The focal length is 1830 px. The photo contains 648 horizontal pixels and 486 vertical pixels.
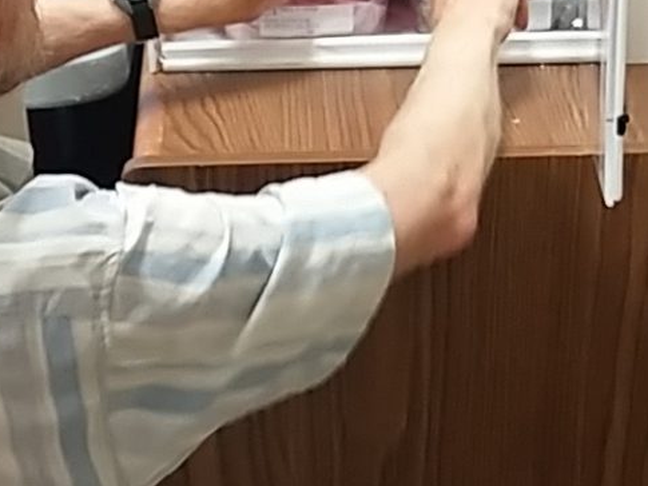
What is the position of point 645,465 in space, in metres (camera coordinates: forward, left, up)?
(1.39, -0.24, -0.17)

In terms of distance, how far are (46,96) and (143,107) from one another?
15cm

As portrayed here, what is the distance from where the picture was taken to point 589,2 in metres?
1.47

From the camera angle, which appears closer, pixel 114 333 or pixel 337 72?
pixel 114 333

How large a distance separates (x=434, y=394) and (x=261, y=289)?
459 millimetres

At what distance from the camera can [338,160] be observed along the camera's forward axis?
4.25ft

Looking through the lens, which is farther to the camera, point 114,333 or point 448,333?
point 448,333

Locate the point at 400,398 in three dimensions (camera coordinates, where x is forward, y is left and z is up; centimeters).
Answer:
(137, -6, -12)

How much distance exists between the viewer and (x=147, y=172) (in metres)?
1.29

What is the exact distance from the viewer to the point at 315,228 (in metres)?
0.94

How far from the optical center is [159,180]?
1.29 m

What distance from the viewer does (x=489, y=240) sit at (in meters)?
1.32

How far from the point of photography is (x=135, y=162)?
130cm

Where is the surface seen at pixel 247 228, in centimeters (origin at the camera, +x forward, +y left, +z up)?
(93, 4, 1)

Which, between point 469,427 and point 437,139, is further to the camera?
point 469,427

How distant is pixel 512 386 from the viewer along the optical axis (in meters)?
1.36

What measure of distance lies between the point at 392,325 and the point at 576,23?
0.32 m

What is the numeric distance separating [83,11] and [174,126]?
108 millimetres

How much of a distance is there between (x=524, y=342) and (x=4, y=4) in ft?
1.82

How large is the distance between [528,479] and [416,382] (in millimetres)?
120

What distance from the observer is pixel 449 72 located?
1104mm
